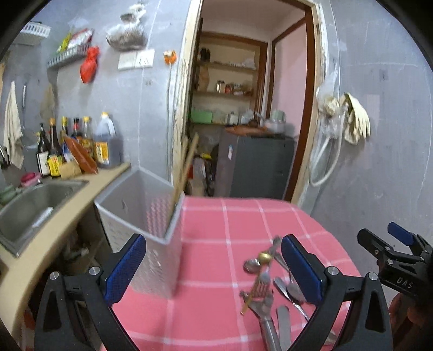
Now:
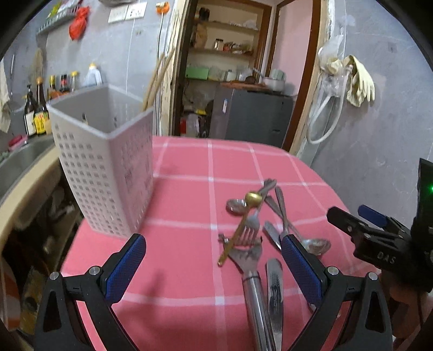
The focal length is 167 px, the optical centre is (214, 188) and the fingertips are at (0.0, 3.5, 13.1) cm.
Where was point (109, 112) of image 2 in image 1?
[142, 193]
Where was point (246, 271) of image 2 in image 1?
[262, 316]
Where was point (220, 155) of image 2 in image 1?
[234, 218]
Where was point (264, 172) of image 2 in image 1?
[272, 230]
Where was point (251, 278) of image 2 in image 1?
[266, 321]
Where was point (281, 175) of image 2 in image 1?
[287, 230]
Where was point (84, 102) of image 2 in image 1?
[122, 190]
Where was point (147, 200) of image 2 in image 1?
[178, 265]
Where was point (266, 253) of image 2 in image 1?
[276, 301]
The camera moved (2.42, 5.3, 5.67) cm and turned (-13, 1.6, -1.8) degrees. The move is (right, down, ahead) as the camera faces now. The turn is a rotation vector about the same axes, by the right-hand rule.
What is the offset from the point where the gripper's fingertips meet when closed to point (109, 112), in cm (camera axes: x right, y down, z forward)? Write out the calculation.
In image 1: (142, 193)
Lens distortion: too large to triangulate
Depth: about 18.1 cm
Right of the camera: about -14.5 cm
Down from the camera: about -10.6 cm
From the fingertips = (right, down, depth) - fingertips = (-14.5, -10.6, 18.1) - (0.0, 3.5, 13.1) = (-14.5, -14.1, 5.0) cm
Between the fingers? no
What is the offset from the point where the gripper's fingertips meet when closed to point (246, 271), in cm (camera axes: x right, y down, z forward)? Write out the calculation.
In image 1: (262, 316)
Lens distortion: too large to triangulate
Depth: about 16.1 cm
Right of the camera: about 3.5 cm
Down from the camera: about 8.9 cm
From the fingertips = (right, down, depth) - fingertips = (3.5, 8.9, 16.1) - (0.0, 3.5, 13.1) = (3.5, 5.4, 3.0) cm
Between the fingers? no
